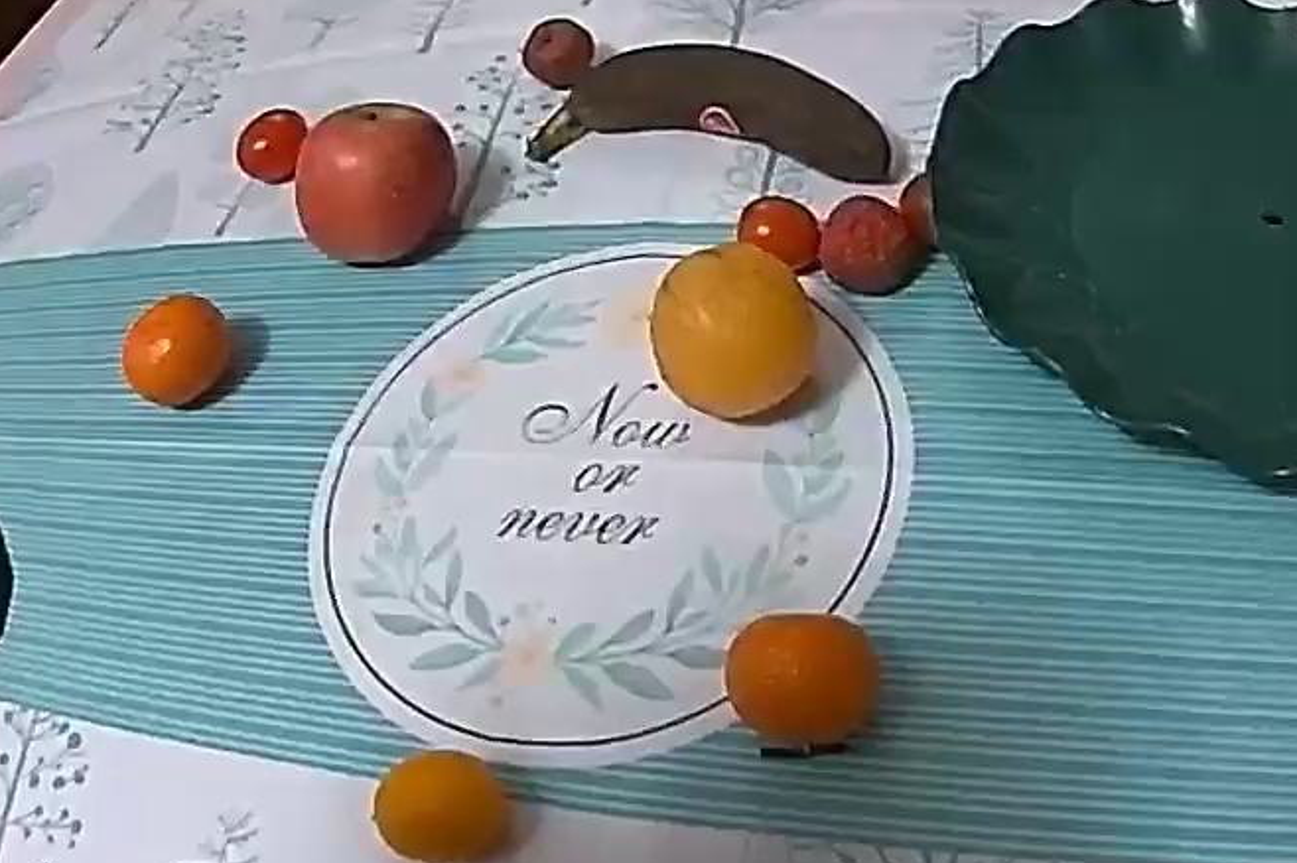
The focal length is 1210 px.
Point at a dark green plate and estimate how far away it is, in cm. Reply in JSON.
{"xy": [1266, 235], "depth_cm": 39.1}
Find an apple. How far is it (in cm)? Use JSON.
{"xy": [379, 172], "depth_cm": 42.5}
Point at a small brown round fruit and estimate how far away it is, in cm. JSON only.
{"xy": [872, 253], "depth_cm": 39.6}
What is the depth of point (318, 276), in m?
0.467
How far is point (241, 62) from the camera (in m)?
0.585
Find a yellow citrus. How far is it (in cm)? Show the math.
Location: (730, 324)
Edges: (712, 249), (754, 416)
Span in the image = √((754 − 712)² + (416 − 249)²) = 172 px
True span ≈ 5.3 cm
Distance from the camera = focal length × true span ÷ span in the image = 1210 × 5.3 ÷ 172 = 37.3 cm
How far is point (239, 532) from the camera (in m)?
0.400
